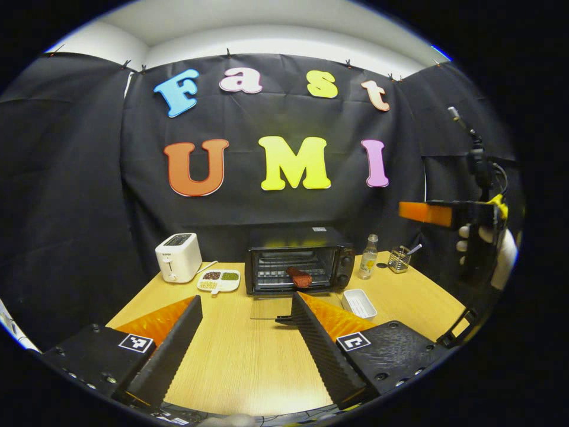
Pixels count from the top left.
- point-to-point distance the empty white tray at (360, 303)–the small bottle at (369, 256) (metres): 0.201
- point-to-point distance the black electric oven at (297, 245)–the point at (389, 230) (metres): 0.743
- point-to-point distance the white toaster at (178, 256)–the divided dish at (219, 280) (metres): 0.183
